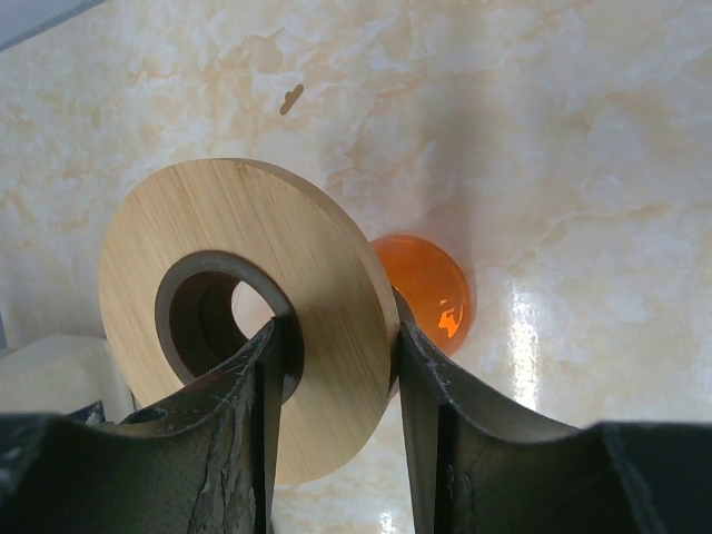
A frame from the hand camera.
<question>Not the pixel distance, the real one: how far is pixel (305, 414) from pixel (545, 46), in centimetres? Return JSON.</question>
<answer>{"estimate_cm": 21.8}</answer>
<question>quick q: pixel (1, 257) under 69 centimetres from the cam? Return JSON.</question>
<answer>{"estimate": true}</answer>
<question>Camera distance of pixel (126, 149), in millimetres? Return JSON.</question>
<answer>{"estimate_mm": 390}</answer>
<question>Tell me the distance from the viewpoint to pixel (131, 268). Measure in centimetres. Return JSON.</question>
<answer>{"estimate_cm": 15.8}</answer>
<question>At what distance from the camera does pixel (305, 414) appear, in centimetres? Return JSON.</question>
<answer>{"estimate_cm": 14.5}</answer>
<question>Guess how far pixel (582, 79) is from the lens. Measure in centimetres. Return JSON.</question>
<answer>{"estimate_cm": 22.1}</answer>
